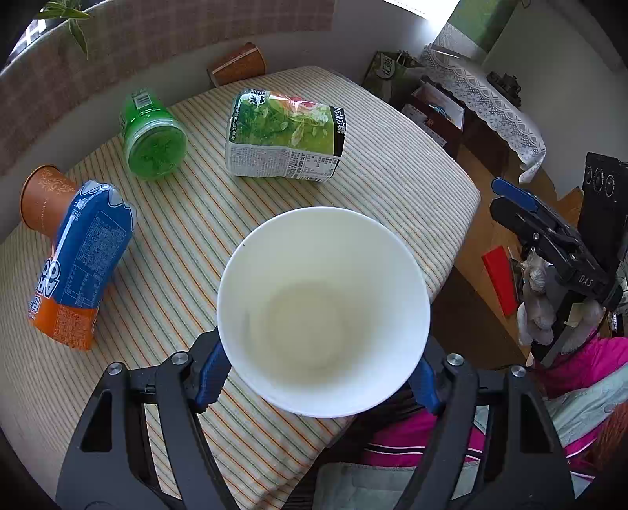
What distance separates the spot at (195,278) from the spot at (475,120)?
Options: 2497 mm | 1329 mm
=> 1329 mm
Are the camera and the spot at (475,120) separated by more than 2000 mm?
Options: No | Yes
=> No
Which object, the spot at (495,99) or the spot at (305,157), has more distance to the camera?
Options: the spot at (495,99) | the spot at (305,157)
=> the spot at (495,99)
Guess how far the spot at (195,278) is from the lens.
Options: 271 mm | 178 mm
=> 178 mm
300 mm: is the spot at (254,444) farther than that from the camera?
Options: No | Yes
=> No
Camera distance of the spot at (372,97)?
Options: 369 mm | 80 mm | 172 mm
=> 369 mm
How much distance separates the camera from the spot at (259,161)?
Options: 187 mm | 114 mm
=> 187 mm
